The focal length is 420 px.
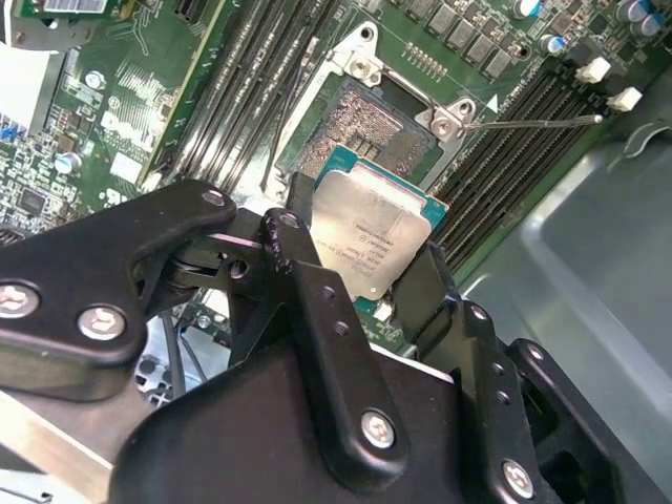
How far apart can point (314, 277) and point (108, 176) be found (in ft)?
0.56

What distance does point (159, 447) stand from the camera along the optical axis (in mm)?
52

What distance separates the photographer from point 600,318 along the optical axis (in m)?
0.15

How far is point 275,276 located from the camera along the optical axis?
0.312 ft

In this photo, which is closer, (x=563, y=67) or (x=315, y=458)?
(x=315, y=458)

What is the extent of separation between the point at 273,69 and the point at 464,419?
0.16 m

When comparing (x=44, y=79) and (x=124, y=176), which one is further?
(x=124, y=176)

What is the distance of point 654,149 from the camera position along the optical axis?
174 mm

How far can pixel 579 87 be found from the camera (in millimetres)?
177

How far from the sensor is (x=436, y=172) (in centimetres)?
20.7

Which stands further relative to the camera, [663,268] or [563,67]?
[563,67]

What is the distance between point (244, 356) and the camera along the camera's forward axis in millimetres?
95

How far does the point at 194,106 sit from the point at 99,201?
79mm

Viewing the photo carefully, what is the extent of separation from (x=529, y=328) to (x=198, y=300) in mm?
179

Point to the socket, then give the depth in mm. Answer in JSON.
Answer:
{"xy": [380, 119], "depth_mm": 194}

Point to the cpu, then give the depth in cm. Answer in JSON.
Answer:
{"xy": [370, 244], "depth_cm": 14.6}

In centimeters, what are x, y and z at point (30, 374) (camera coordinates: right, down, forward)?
(-4.0, 1.6, 5.4)

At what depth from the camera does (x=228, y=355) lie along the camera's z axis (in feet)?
0.95

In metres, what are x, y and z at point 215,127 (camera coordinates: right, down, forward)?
(-0.056, -0.058, 0.197)
